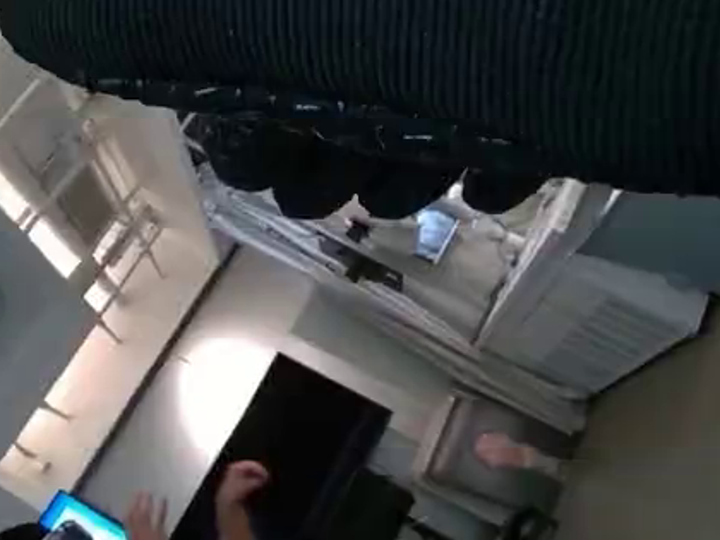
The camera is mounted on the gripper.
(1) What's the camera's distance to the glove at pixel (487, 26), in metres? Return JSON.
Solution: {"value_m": 0.063}
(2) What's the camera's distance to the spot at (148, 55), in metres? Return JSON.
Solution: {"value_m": 0.076}
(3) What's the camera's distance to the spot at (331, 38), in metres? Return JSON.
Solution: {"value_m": 0.067}
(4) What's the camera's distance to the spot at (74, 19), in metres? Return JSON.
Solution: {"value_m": 0.077}
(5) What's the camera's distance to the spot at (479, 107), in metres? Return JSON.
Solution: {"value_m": 0.066}
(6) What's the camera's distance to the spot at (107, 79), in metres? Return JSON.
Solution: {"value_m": 0.080}
